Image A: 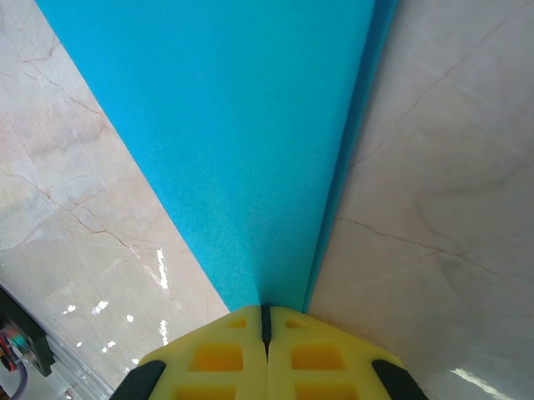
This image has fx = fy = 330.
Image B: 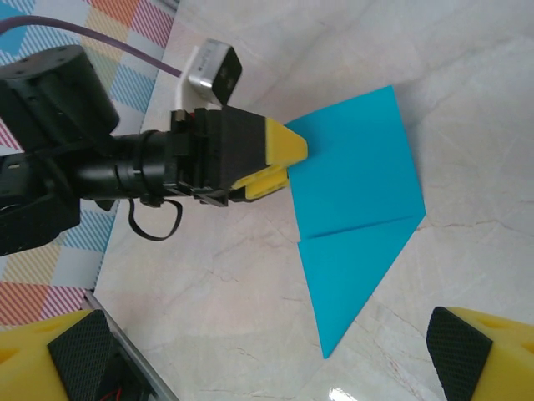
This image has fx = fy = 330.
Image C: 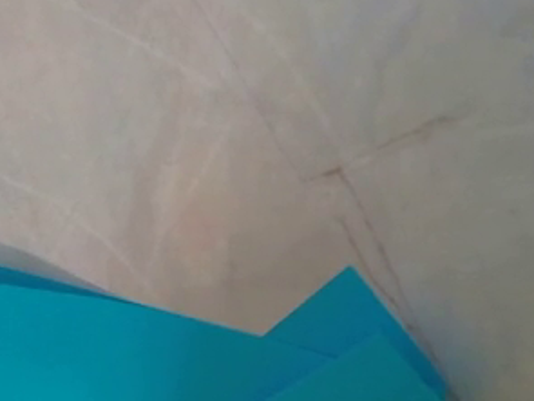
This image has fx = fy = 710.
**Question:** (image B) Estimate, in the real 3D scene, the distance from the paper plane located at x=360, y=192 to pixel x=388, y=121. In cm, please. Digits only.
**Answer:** 5.6

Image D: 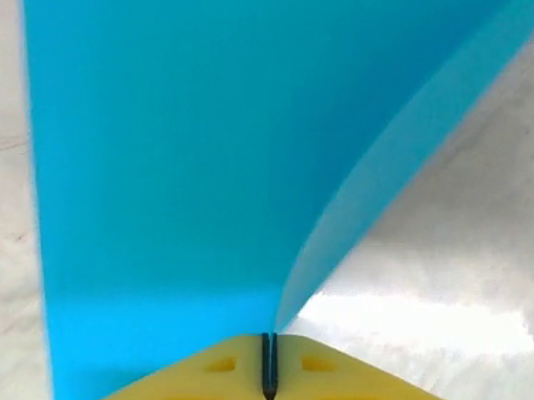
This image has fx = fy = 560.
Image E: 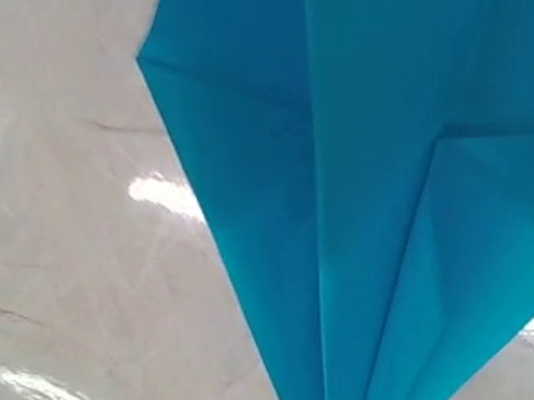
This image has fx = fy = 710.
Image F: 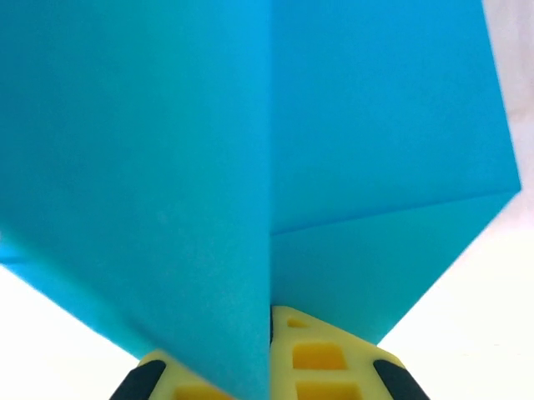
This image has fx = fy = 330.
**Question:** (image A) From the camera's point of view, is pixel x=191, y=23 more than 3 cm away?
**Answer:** yes

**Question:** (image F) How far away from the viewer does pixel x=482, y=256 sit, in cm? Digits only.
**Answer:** 10.0

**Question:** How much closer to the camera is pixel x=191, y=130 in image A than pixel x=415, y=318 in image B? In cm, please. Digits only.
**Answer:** 13.2

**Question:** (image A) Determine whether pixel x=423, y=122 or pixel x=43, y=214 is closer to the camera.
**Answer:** pixel x=423, y=122

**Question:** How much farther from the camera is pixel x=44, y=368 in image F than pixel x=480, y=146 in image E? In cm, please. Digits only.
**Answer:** 2.9

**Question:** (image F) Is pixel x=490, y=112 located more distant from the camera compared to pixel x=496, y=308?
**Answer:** no

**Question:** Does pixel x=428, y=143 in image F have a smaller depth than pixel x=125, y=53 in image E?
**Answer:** yes

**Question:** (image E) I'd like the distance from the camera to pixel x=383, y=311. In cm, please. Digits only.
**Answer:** 14.4

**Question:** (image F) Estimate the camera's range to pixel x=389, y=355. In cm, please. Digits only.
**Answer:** 6.4

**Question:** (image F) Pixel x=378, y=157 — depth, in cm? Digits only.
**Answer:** 9.3

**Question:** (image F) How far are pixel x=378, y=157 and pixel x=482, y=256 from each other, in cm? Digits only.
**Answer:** 4.6

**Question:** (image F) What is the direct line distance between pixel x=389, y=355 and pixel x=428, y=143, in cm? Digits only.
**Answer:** 5.7

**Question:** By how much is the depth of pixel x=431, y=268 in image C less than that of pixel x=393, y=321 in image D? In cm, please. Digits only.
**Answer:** 6.4

